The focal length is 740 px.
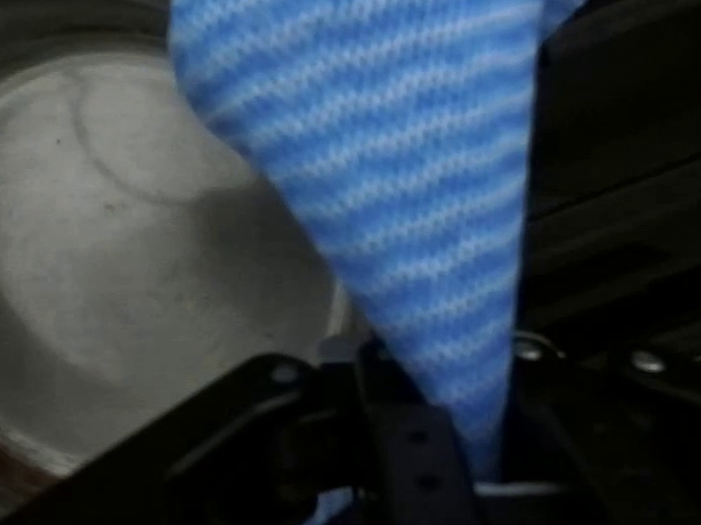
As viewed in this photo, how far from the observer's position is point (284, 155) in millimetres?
109

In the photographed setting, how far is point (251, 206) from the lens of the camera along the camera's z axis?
193 millimetres

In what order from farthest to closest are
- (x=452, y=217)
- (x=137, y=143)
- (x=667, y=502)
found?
(x=137, y=143) → (x=452, y=217) → (x=667, y=502)

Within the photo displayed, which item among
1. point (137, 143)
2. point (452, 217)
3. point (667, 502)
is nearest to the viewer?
point (667, 502)

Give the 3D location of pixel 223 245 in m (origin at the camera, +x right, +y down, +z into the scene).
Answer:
(-0.034, -0.004, 0.197)

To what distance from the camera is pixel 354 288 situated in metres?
0.12

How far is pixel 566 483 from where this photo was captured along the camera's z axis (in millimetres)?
95

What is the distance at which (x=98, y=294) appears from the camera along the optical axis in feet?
0.65

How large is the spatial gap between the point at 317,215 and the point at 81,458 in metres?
0.14

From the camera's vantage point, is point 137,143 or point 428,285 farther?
point 137,143

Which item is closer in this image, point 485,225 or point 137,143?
point 485,225

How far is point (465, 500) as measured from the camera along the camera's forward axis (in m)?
0.09

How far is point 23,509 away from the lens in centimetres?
8.8

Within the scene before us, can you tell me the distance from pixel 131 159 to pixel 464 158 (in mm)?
108

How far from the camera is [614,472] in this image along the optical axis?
94mm

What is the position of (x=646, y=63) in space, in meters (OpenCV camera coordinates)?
(0.090, -0.061, 0.237)

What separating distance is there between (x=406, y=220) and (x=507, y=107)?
22mm

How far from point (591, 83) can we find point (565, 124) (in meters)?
0.01

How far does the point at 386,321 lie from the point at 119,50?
106mm

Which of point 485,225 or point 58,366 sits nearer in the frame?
point 485,225

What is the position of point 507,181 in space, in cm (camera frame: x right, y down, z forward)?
(2.3, -1.2, 11.1)

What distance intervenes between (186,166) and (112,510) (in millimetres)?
115

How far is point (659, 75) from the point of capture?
0.24 metres
